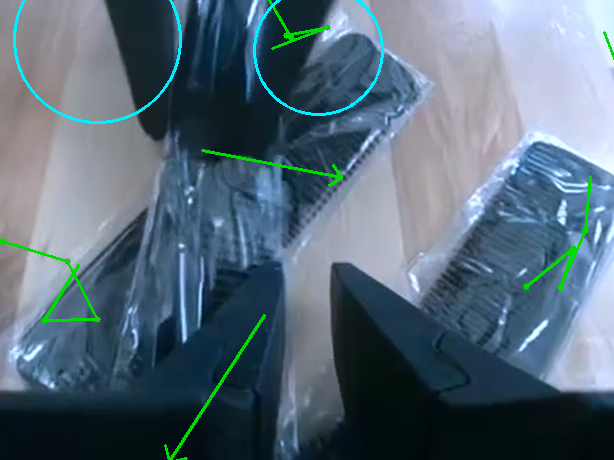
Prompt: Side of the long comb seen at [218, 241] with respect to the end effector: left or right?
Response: Left

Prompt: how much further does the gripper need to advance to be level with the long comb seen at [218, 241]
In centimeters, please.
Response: 0.7 cm

